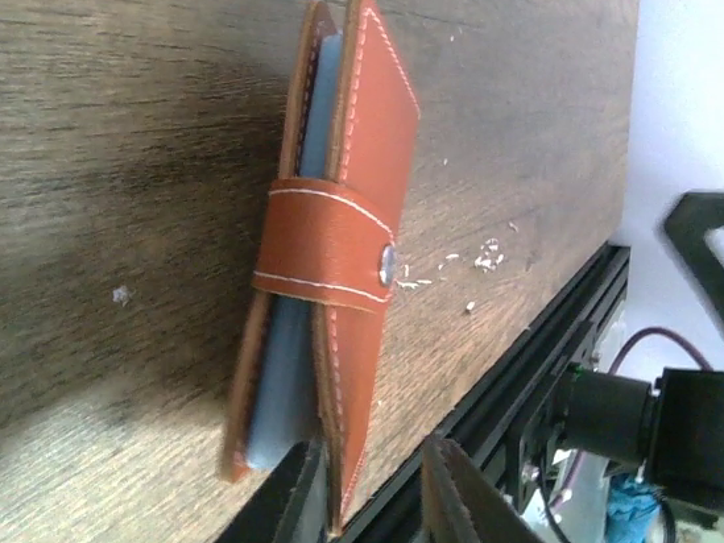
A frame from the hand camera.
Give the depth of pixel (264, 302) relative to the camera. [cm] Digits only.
10.4
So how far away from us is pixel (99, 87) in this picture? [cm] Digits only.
10.2
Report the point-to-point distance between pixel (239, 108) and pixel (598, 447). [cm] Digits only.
35.4
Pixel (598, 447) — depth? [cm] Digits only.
36.6
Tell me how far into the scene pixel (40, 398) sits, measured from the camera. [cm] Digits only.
9.9
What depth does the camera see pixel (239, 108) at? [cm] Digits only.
12.9
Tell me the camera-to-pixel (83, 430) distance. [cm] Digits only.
10.6
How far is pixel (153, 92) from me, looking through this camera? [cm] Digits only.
11.1
